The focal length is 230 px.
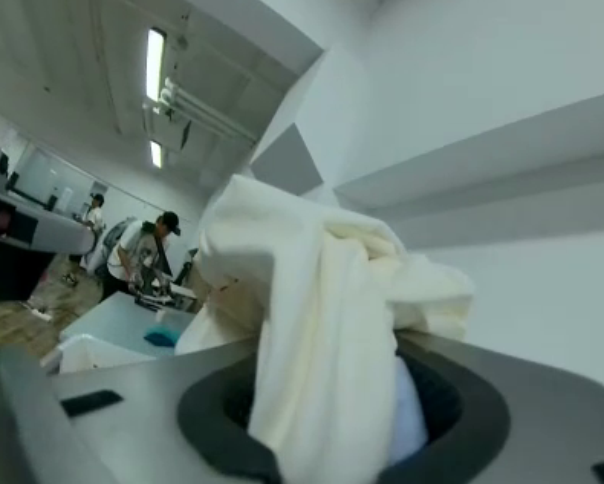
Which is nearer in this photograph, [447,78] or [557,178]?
[557,178]

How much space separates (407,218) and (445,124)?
0.274 metres

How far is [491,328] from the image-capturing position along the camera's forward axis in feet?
1.052

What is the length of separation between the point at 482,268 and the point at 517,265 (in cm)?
7.0

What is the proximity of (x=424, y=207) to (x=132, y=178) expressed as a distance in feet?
17.496

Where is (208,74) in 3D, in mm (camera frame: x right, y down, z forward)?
(-1173, -1906, 2277)

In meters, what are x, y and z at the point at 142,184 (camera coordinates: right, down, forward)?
(-3.239, -1.066, 4.255)

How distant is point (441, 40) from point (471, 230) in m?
0.567

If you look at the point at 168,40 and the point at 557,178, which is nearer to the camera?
the point at 557,178

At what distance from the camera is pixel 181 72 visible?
2330 millimetres

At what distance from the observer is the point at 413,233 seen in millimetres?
544

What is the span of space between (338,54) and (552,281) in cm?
99.3

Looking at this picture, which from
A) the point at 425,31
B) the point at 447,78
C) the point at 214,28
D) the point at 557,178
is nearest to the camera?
the point at 557,178

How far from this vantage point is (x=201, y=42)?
5.574 feet

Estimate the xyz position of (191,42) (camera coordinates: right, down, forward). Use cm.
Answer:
(-116.3, -186.5, 171.6)

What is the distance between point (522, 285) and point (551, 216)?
0.465 feet

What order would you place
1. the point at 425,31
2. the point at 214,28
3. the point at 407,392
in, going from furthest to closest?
the point at 214,28 → the point at 425,31 → the point at 407,392

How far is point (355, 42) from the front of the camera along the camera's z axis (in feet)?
2.931

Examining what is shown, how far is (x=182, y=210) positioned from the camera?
15.254ft

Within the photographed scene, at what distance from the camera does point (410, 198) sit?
1.888 ft

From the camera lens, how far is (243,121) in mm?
2760

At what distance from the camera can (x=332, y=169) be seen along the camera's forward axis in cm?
66.4

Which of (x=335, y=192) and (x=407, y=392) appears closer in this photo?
(x=407, y=392)
